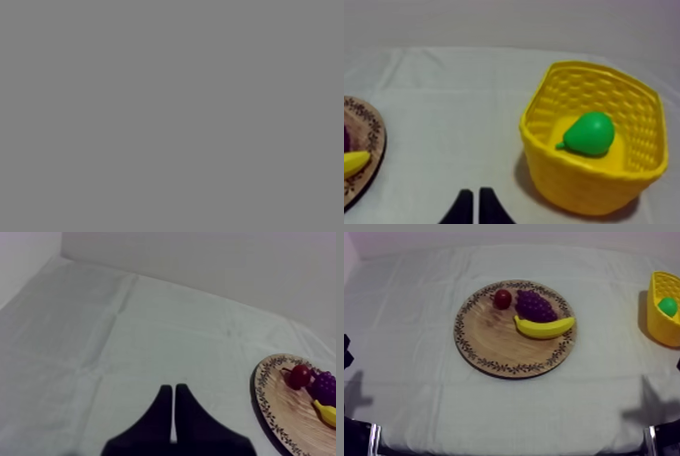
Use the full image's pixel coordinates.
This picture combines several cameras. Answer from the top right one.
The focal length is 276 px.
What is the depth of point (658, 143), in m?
0.302
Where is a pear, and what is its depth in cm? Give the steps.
Location: (590, 133)
Edges: (581, 153), (599, 111)
Apparent span = √((599 − 581)² + (153 − 111)²) = 46 px
Real span ≈ 6.8 cm
Distance from the camera = focal length × real span ÷ apparent span = 276 × 6.8 ÷ 46 = 40.8 cm
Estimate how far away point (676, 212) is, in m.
0.320
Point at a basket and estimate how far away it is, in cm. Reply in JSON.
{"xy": [582, 185], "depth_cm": 27.9}
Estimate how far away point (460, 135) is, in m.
0.428
